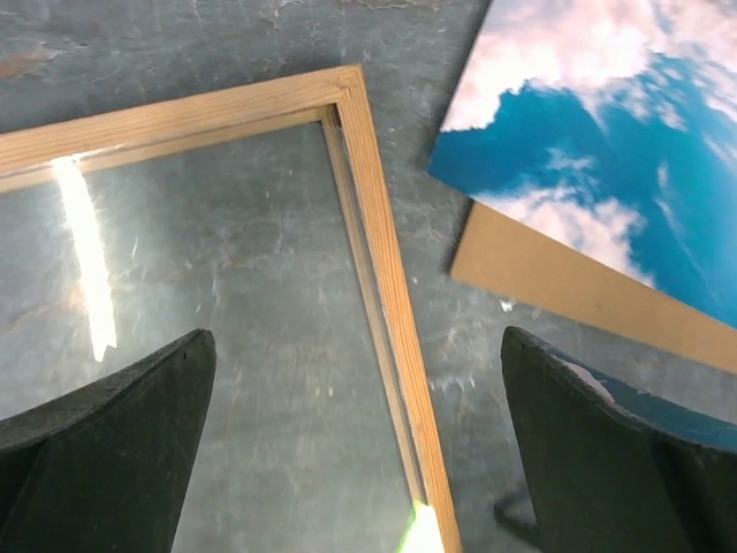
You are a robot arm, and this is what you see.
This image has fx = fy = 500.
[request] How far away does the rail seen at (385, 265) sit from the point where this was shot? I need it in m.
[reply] 0.263 metres.
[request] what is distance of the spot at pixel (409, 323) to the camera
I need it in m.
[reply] 0.272 metres.
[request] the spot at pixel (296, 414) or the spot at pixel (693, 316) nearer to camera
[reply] The spot at pixel (296, 414).
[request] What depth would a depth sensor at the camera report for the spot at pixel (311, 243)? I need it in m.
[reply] 0.255 metres.
